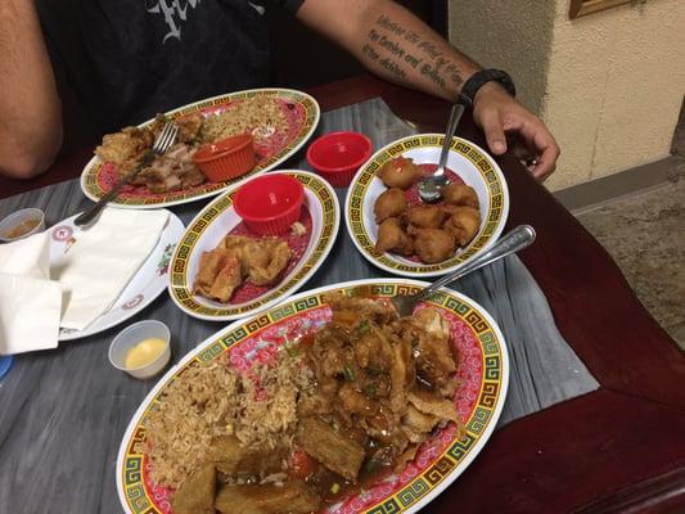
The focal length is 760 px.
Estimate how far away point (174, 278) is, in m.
0.720
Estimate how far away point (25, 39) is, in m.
0.897
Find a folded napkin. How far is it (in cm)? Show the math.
Pixel: (104, 262)
Endpoints: (61, 324), (145, 211)
Span in pixels = sqrt((145 - 61)^2 + (324 - 211)^2) = 141 px
Actual span: about 14.1 cm
Depth = focal length * actual span / span in pixels = 760 * 14.1 / 141 = 76.0 cm
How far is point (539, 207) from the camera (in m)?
0.711
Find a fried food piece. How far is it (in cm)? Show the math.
Pixel: (243, 458)
Endpoints: (207, 452), (280, 464)
Span in pixels = sqrt((280 - 207)^2 + (464 - 452)^2) = 74 px
Actual span: about 5.6 cm
Depth = focal length * actual span / span in pixels = 760 * 5.6 / 74 = 57.5 cm
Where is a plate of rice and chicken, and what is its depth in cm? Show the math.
Pixel: (197, 130)
Endpoints: (81, 186), (318, 104)
Span in pixels = sqrt((318 - 81)^2 + (186 - 104)^2) = 251 px
Actual span: about 29.1 cm
Depth = focal length * actual span / span in pixels = 760 * 29.1 / 251 = 88.1 cm
